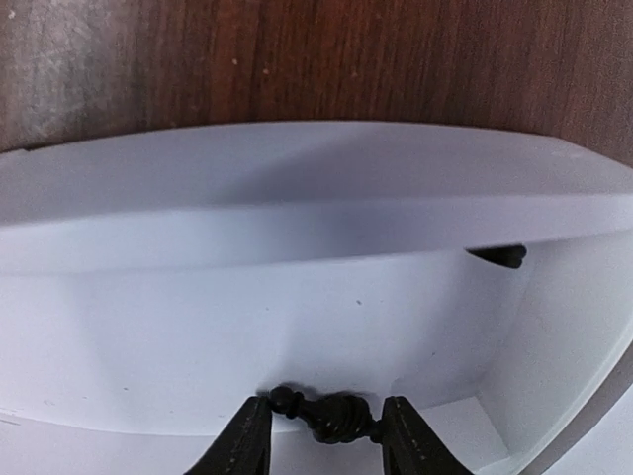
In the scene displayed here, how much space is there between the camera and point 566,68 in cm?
6.4

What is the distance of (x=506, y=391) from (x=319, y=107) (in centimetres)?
11.2

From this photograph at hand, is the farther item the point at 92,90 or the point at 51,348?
the point at 51,348

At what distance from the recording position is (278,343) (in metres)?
0.084

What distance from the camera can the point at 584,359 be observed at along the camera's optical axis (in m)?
0.067

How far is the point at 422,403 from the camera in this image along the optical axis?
0.111 meters

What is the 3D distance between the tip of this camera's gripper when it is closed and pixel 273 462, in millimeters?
30

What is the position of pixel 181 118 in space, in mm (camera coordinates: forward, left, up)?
(58, 27, 22)

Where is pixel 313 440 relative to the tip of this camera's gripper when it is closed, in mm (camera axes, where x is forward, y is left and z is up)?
(12, 5, -19)

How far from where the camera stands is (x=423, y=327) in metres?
0.091

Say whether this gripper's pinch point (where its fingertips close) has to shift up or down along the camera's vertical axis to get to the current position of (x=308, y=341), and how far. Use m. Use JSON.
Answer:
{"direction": "up", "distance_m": 0.026}

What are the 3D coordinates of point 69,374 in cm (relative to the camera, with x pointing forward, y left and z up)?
(8.0, 8.0, -4.4)

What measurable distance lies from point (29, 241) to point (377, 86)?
62mm

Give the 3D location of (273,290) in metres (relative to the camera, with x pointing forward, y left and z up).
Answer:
(0.076, 0.011, -0.013)

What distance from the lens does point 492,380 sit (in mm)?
108

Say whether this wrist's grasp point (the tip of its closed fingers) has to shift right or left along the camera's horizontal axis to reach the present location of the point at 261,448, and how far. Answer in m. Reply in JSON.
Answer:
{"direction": "left", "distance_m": 0.019}

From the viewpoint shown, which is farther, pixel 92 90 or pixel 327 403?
pixel 327 403

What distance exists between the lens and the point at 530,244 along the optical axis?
0.273 feet

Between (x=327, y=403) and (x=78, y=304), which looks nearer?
(x=78, y=304)

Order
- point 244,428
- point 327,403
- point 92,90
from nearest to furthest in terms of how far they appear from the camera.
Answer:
point 92,90 → point 244,428 → point 327,403

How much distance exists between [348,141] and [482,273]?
60mm

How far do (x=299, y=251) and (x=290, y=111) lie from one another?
4.1cm

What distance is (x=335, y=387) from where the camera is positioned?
0.097 meters

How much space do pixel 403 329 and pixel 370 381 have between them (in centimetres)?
2.3

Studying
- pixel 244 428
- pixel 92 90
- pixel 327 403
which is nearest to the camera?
pixel 92 90

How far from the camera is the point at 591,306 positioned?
0.213 feet

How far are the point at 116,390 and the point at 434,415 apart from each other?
114 mm
